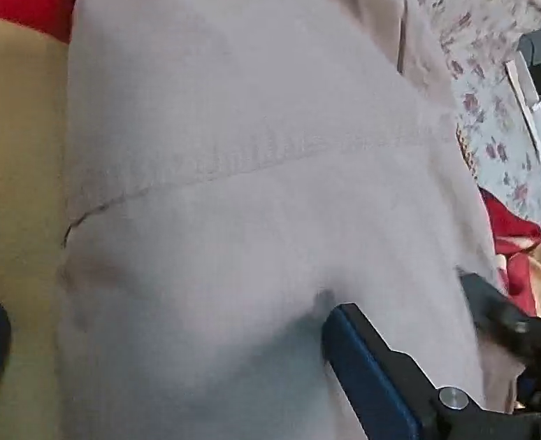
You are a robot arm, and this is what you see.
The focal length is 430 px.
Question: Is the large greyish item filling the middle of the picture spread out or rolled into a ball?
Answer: It is spread out.

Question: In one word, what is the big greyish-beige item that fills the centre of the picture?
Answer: Garment

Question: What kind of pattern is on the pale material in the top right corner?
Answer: It has a floral pattern in muted reddish and purplish tones.

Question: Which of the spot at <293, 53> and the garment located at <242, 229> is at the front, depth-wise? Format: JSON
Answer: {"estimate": "garment located at <242, 229>"}

